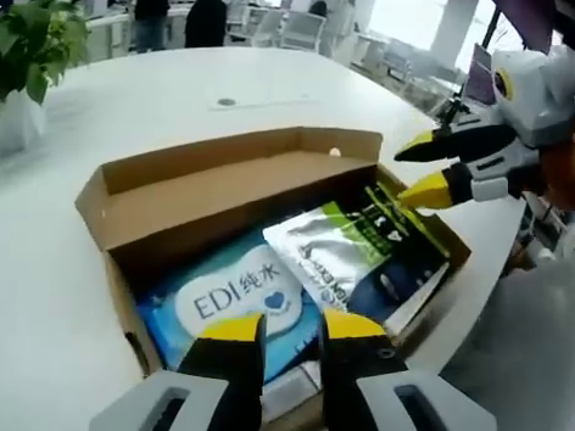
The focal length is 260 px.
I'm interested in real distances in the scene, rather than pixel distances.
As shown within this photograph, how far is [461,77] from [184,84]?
15.445ft

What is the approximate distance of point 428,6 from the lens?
3071 mm

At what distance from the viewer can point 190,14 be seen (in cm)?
159.7

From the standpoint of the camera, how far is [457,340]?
0.239 m

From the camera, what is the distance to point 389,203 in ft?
0.890

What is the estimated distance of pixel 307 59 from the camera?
0.966m

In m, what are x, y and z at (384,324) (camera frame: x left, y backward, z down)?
(-0.075, -0.179, 0.087)

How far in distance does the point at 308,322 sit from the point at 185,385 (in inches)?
6.27

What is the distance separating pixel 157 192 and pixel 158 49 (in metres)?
2.781

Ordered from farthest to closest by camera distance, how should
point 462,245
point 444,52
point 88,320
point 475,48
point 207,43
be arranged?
point 444,52, point 207,43, point 475,48, point 462,245, point 88,320

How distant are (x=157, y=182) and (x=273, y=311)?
21.4 centimetres

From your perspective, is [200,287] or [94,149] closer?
[200,287]

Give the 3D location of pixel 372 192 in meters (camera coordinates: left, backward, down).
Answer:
(-0.094, -0.276, -0.025)

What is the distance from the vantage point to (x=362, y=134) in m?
0.311

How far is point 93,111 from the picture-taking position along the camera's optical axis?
41.2 cm

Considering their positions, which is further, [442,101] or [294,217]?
[442,101]

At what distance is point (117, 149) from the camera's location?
1.140 feet
